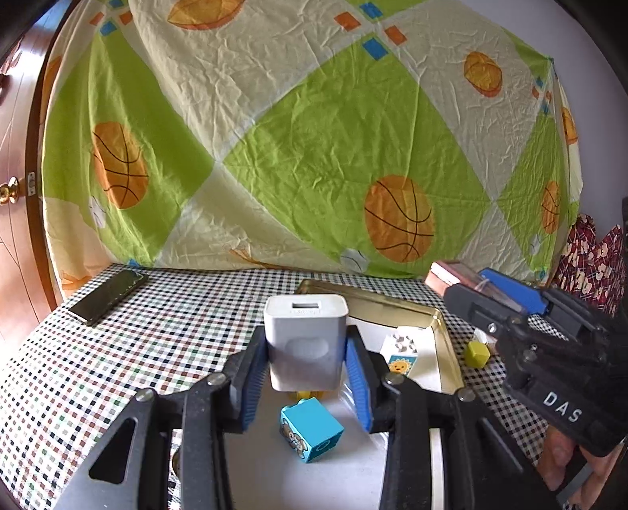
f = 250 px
- depth of the checked worktop near (112, 357)
- Around 19.2 cm.
- Is the blue block near (310, 433) more distant from the camera than 10 cm?
- Yes.
- For this image, determine the depth of the white charger near (305, 340).
- Around 10.3 cm.
- Tell me the distance from the viewpoint to the gold tray near (442, 337).
- Around 25.6 cm.
- From where this photo was taken, how far away is the dark phone near (108, 296)?
- Around 28.4 cm.
